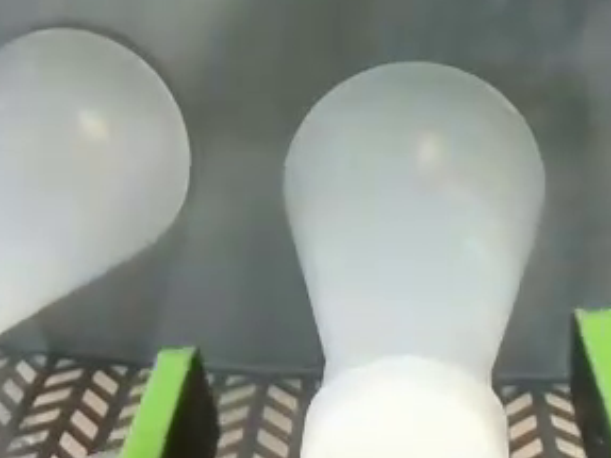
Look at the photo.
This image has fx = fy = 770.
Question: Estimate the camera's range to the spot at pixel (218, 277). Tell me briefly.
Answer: 0.284 m or so.

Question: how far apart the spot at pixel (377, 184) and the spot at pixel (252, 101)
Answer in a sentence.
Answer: The distance is about 0.068 m.

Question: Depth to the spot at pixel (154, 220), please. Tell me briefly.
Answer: Roughly 0.248 m.

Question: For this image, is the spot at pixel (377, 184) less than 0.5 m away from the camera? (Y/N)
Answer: Y

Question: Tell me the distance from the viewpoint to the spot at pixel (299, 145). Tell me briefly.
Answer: Estimated at 0.247 m.

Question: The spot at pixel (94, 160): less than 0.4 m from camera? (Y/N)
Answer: Y

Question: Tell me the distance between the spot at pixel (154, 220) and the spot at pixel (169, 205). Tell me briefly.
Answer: Looks like 0.008 m.

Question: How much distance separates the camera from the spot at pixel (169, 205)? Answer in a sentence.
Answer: The depth is 0.253 m.

